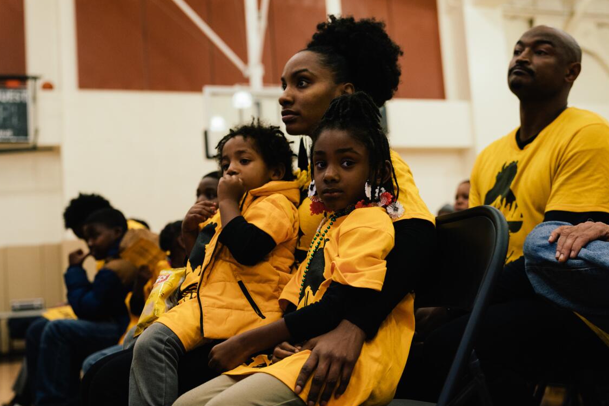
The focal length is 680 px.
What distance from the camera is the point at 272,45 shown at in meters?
10.8

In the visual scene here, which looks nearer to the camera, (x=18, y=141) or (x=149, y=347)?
(x=149, y=347)

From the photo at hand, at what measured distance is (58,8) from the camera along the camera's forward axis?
32.4ft

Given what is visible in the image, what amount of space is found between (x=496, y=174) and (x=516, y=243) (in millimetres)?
320

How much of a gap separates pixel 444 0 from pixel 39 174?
720 cm

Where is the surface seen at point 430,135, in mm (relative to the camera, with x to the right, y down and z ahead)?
(2054, -1093, 11100)

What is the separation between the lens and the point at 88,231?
4.11 meters

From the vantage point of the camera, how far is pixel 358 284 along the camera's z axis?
4.87 feet

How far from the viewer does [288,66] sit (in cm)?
212

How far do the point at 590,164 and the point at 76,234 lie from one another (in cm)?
388

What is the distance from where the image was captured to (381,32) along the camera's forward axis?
2.19 meters

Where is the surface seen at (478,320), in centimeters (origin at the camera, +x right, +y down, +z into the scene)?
(34, 23, 135)

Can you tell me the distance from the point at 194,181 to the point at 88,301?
6.34 meters

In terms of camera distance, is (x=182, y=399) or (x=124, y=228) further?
(x=124, y=228)

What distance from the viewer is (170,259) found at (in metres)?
3.72

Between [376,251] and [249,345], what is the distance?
0.39 m

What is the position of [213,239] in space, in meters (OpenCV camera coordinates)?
(-0.26, 0.10, 1.97)

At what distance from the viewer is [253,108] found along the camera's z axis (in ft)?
28.0

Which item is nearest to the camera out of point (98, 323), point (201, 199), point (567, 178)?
point (567, 178)

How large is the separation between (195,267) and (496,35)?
34.0 ft

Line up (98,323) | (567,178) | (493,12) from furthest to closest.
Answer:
(493,12) → (98,323) → (567,178)

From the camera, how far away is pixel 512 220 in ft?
7.28

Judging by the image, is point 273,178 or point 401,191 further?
point 273,178
